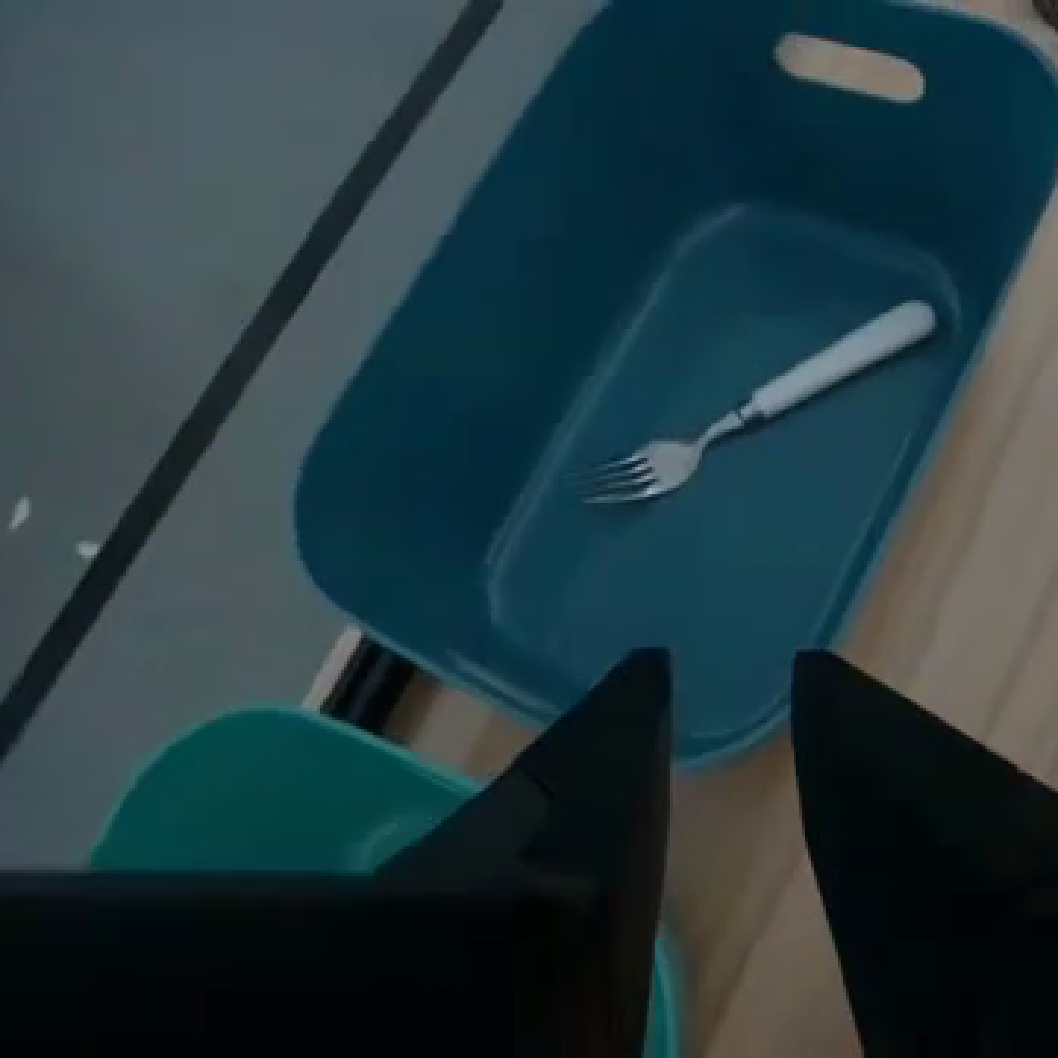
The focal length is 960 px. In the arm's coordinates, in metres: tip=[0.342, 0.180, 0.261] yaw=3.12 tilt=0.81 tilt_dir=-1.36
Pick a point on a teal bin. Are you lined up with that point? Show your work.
Teal bin: pixel (718, 204)
Where the gripper would land if lowered vertically: (868, 893)
Offset right in the picture ~ -0.038 m
Offset up in the picture ~ 0.300 m
Picture right, in the arm's axes = (cos(yaw), sin(yaw)) = (cos(3.12), sin(3.12)) = (-1.000, 0.022)
Picture up, in the arm's axes = (-sin(yaw), cos(yaw)) = (-0.022, -1.000)
Move = offset right * picture right + offset up * picture up = -0.038 * (-1.000, 0.022) + 0.300 * (-0.022, -1.000) = (0.031, -0.301) m
Goal = tip + move = (0.342, 0.180) + (0.031, -0.301) = (0.373, -0.121) m
Distance to move = sqrt(0.031**2 + (-0.301)**2) = 0.303 m
Lined up (within 0.02 m)? 0.303 >= 0.02, so no
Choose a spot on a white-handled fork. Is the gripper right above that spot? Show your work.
White-handled fork: pixel (650, 471)
Where the gripper would land if lowered vertically: (868, 893)
Offset right in the picture ~ -0.076 m
Offset up in the picture ~ 0.172 m
Picture right, in the arm's axes = (cos(yaw), sin(yaw)) = (cos(3.12), sin(3.12)) = (-1.000, 0.022)
Picture up, in the arm's axes = (-sin(yaw), cos(yaw)) = (-0.022, -1.000)
Move = offset right * picture right + offset up * picture up = -0.076 * (-1.000, 0.022) + 0.172 * (-0.022, -1.000) = (0.072, -0.174) m
Goal = tip + move = (0.342, 0.180) + (0.072, -0.174) = (0.414, 0.006) m
Distance to move = sqrt(0.072**2 + (-0.174)**2) = 0.188 m
Lined up (within 0.02 m)? 0.188 >= 0.02, so no
